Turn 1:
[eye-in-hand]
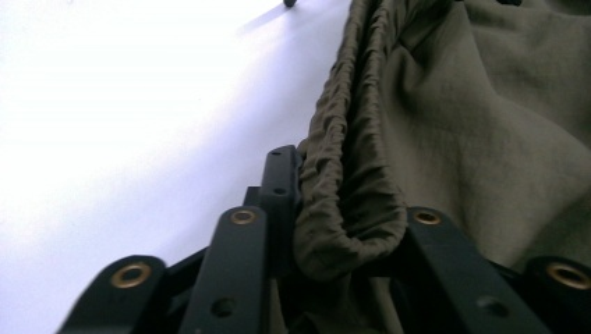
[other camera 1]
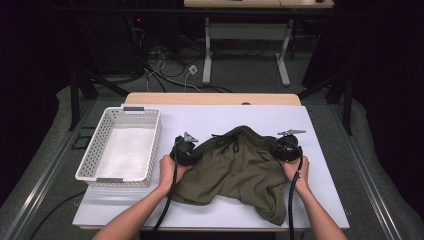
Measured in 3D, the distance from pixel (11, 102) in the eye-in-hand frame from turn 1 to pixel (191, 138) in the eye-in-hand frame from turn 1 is 3.0 inches.
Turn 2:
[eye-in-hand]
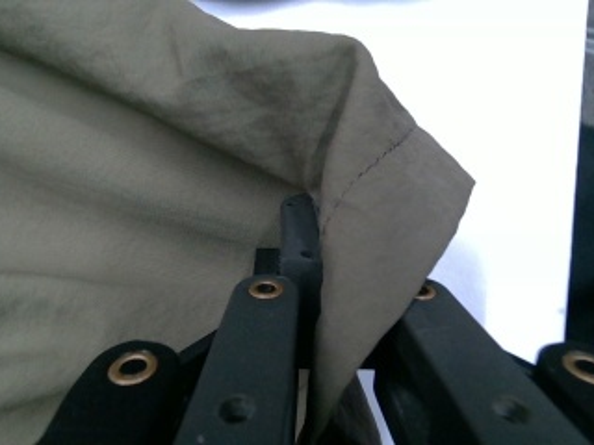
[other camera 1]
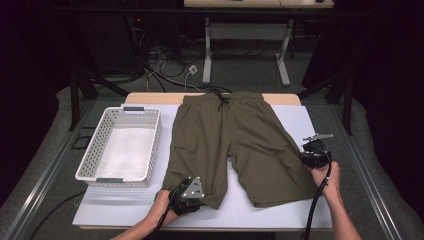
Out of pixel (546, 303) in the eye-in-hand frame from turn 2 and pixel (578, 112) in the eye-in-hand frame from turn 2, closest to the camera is pixel (546, 303) in the eye-in-hand frame from turn 2.
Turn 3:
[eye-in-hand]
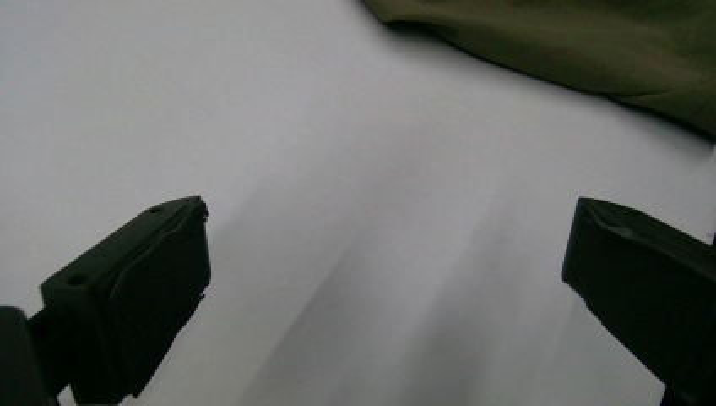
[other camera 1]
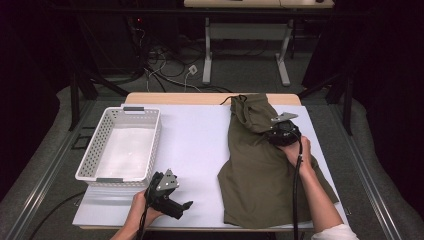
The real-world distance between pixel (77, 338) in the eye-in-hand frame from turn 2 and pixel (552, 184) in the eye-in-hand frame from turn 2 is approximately 6.2 inches.
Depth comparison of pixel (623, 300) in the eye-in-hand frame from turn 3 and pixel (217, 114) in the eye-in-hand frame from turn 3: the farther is pixel (217, 114) in the eye-in-hand frame from turn 3.
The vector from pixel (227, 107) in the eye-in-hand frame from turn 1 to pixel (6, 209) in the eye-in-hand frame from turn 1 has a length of 3.6 inches.
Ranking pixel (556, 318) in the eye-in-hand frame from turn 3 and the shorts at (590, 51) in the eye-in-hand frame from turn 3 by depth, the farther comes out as the shorts at (590, 51) in the eye-in-hand frame from turn 3.
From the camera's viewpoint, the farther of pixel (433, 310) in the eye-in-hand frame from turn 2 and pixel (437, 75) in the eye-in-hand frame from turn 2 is pixel (437, 75) in the eye-in-hand frame from turn 2.
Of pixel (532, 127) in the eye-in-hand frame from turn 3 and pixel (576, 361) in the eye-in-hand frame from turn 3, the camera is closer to pixel (576, 361) in the eye-in-hand frame from turn 3.
